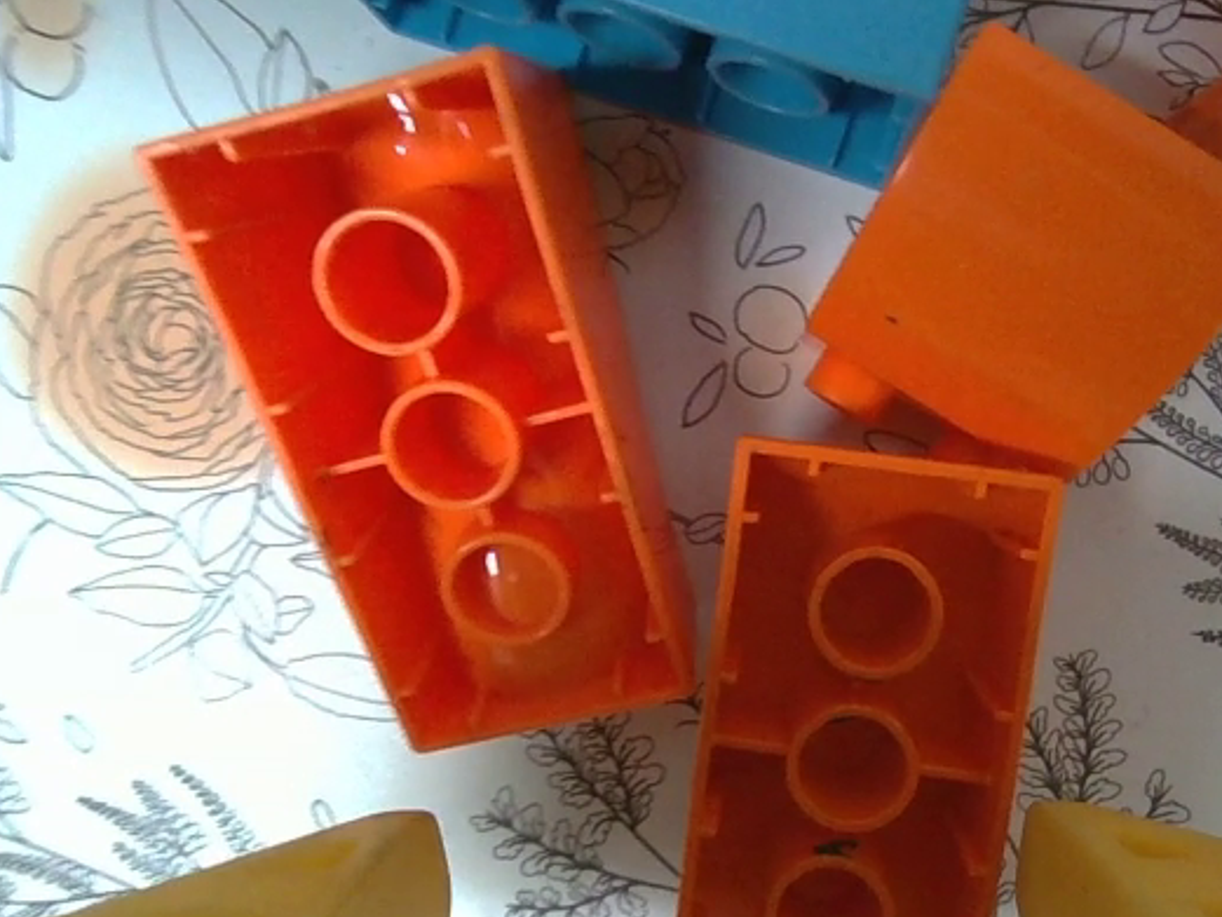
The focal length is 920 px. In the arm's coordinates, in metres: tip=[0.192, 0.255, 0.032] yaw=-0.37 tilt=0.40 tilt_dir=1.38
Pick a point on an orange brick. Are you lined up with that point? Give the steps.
Orange brick: pixel (857, 761)
Where the gripper would land: (735, 839)
Error right in the image: about 0.013 m
Error up in the image: about 0.007 m
Image right, in the arm's axes = (cos(yaw), sin(yaw)) = (cos(-0.37), sin(-0.37)) = (0.932, -0.362)
Image up, in the arm's axes = (-sin(yaw), cos(yaw)) = (0.362, 0.932)
Move = error right * image right + error up * image up = 0.013 * (0.932, -0.362) + 0.007 * (0.362, 0.932) = (0.015, 0.002) m
New position = tip + move = (0.192, 0.255) + (0.015, 0.002) = (0.207, 0.257) m
Length of the move = sqrt(0.015^2 + 0.002^2) = 0.015 m
Lined up (within 0.02 m)? 0.015 < 0.02, so yes
